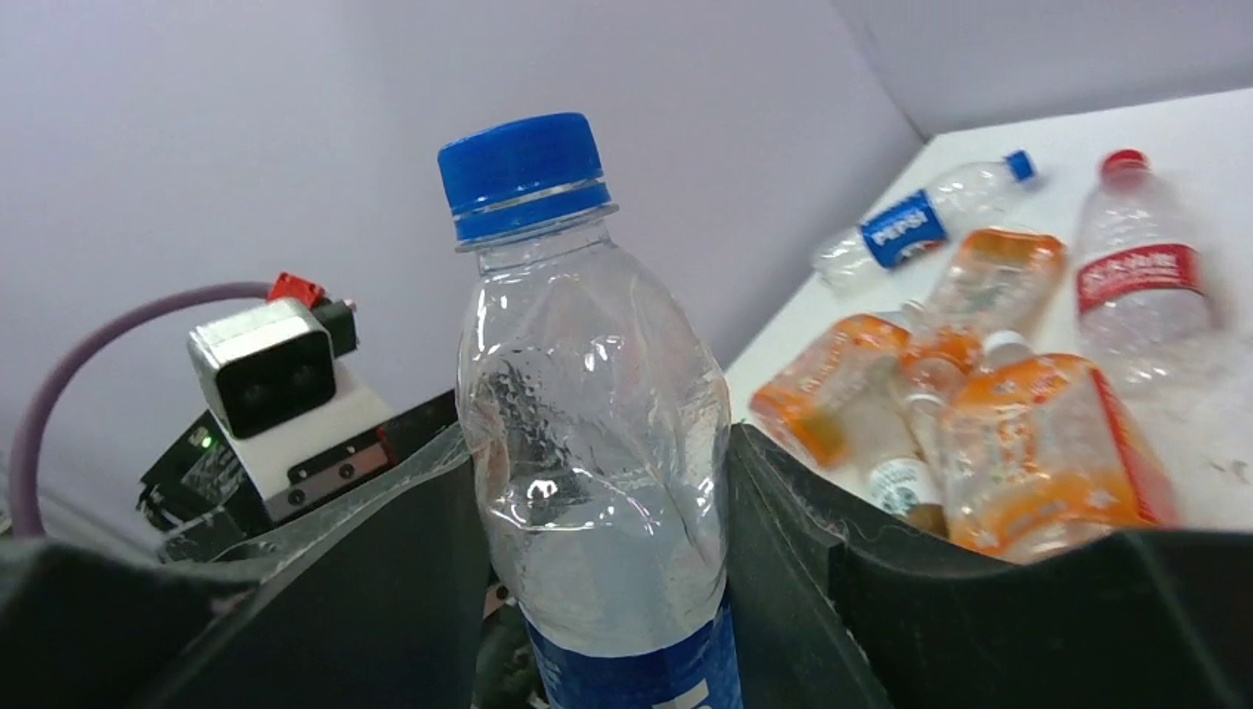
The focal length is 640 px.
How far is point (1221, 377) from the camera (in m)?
0.392
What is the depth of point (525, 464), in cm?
10.9
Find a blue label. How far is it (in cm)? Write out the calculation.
Location: (902, 229)
Edges: (889, 207), (914, 254)
Size in pixels = √((914 − 889)² + (254 − 207)²) = 53 px
Physical size ≈ 5.7 cm
Depth = focal length × physical size / size in pixels = 640 × 5.7 / 53 = 68.8 cm
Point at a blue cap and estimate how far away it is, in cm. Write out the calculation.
Location: (528, 155)
Edges: (446, 196), (596, 151)
Size in pixels = √((596 − 446)² + (196 − 151)²) = 157 px
Physical size ≈ 2.7 cm
Depth = focal length × physical size / size in pixels = 640 × 2.7 / 157 = 11.0 cm
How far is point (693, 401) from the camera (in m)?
0.114
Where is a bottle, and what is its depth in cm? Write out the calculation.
Location: (977, 191)
Edges: (912, 195), (937, 243)
Size in pixels = √((937 − 912)² + (243 − 195)²) = 54 px
Physical size ≈ 5.8 cm
Depth = focal length × physical size / size in pixels = 640 × 5.8 / 54 = 68.7 cm
